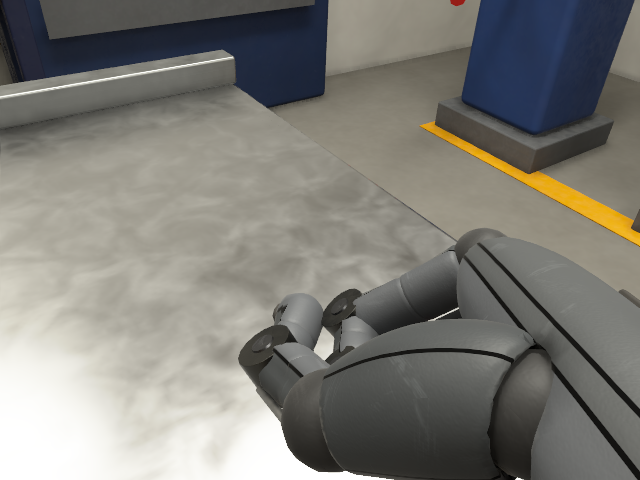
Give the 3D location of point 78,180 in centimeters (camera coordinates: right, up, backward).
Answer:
(-31.3, 7.7, -69.9)

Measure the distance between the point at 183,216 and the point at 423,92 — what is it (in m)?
2.967

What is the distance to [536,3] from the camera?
2.321 metres

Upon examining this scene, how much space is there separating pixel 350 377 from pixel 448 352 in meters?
0.018

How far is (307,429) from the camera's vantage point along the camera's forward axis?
9.5 cm

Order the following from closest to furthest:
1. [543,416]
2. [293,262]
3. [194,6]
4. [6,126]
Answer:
[543,416] < [293,262] < [6,126] < [194,6]

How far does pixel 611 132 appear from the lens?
9.778 ft

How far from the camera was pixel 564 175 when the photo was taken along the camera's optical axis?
101.13 inches

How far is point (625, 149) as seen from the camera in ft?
9.241

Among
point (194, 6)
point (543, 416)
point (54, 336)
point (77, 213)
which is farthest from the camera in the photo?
point (194, 6)

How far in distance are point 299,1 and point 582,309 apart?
2.937 metres

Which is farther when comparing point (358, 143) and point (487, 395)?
point (358, 143)

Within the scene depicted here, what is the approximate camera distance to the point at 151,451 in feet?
1.306

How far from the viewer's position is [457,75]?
362.4 cm

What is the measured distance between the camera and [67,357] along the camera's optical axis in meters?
0.466

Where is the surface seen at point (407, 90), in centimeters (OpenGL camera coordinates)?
(54.8, 93.6, -337.3)

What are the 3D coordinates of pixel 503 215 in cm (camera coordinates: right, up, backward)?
(77.4, 10.3, -227.2)

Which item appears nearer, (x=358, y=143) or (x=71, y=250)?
(x=71, y=250)

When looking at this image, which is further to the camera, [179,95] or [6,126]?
[179,95]

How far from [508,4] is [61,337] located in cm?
251.0

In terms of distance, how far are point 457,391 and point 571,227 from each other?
2.371 metres

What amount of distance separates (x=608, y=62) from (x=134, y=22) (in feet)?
7.216

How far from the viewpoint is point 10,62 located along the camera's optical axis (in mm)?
2301
